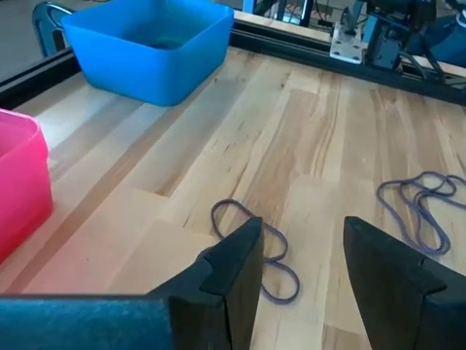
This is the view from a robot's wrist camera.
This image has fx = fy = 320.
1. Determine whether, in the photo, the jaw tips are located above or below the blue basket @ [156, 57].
The jaw tips appear below the blue basket @ [156, 57] in the photo.
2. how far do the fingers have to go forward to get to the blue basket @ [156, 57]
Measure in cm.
Something like 22.3 centimetres.
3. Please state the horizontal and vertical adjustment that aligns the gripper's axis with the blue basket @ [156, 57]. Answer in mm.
To center the blue basket @ [156, 57] on the tool axis, the gripper moves 127 millimetres left and 61 millimetres up.
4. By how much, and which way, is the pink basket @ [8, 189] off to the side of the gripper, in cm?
Roughly 16.3 centimetres left for the pink basket @ [8, 189].
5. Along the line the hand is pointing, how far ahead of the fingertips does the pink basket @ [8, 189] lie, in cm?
Something like 6.6 centimetres.
